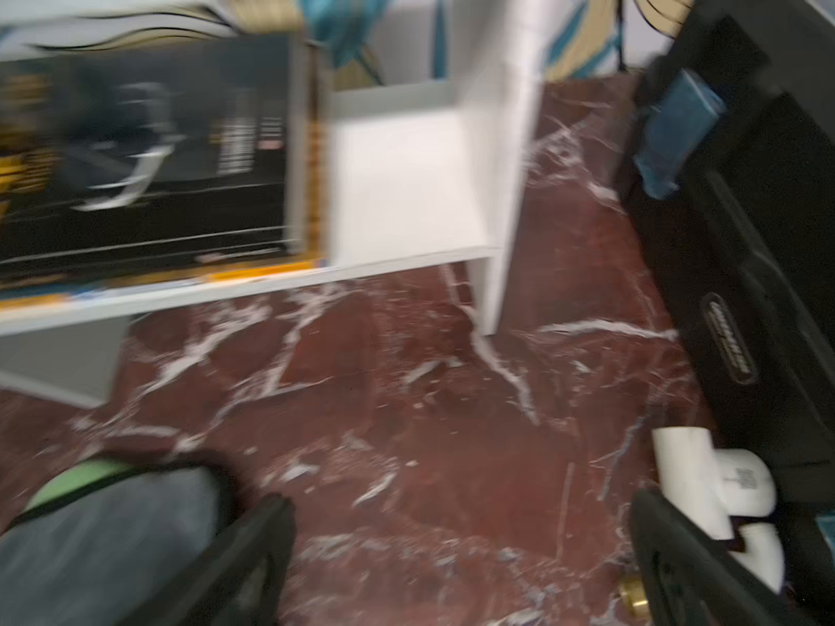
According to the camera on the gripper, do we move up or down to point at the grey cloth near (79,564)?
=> down
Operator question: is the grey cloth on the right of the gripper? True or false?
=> false
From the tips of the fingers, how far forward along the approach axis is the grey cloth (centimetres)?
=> 6.6 cm
